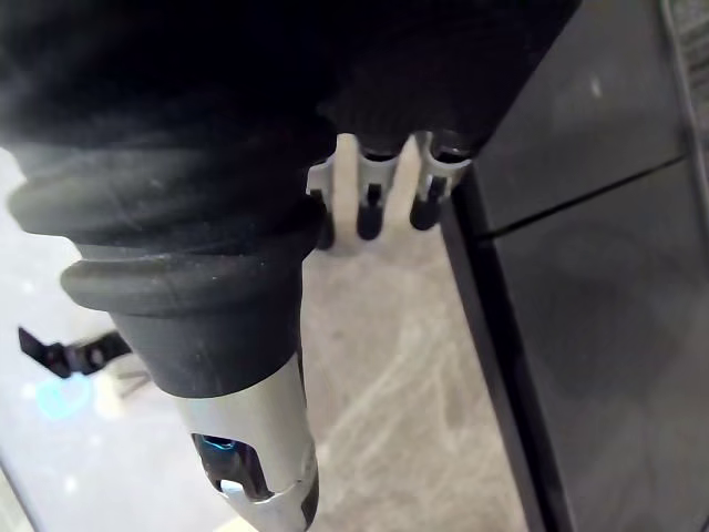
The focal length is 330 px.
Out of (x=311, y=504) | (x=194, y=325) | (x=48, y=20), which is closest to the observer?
(x=48, y=20)

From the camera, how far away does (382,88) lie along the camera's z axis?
6.4 centimetres

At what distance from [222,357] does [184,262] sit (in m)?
0.020

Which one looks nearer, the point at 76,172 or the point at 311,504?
the point at 76,172

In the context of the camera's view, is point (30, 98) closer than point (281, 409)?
Yes

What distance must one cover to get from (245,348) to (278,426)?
24 millimetres

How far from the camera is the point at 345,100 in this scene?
6.4cm

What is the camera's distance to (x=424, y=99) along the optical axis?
0.068 metres

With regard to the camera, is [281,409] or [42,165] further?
[281,409]

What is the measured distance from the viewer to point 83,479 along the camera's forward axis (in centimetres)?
18.3

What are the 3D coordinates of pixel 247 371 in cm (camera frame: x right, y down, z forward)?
(-1.9, 1.8, 6.5)

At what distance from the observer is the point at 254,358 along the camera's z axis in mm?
65

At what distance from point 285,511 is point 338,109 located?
96 mm

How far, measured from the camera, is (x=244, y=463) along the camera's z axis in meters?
0.074

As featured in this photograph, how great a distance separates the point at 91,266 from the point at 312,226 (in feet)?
0.118

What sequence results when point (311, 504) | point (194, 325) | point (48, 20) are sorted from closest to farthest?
point (48, 20) → point (194, 325) → point (311, 504)

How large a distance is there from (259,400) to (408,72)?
0.070 meters

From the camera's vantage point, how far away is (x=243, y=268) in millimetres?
55

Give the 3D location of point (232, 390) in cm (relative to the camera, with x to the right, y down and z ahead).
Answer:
(-2.2, 2.2, 6.6)

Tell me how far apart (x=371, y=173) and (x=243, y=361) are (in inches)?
3.53

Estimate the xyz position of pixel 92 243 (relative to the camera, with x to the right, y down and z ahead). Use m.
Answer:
(-0.037, -0.005, 0.048)

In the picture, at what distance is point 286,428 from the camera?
0.077 metres

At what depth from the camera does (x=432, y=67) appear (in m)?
0.061
